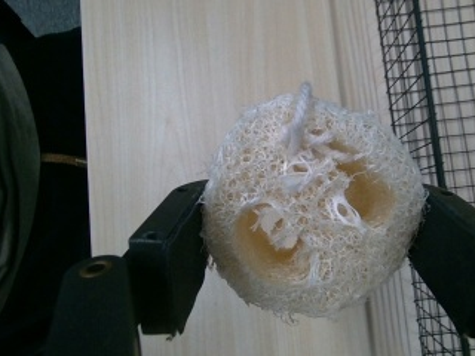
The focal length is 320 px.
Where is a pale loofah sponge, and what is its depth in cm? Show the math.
Location: (313, 199)
Endpoints: (212, 163), (406, 253)
Apparent size = √((406 − 212)² + (253 − 163)²) = 214 px
True size ≈ 5.6 cm
Depth = focal length × true size ÷ apparent size = 320 × 5.6 ÷ 214 = 8.4 cm
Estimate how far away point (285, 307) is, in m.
0.083
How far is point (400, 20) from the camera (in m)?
0.260
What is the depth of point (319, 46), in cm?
26.1
